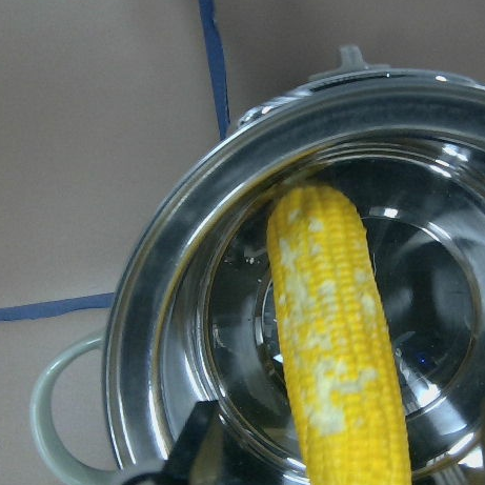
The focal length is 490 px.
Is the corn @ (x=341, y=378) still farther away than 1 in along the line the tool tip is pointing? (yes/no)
yes
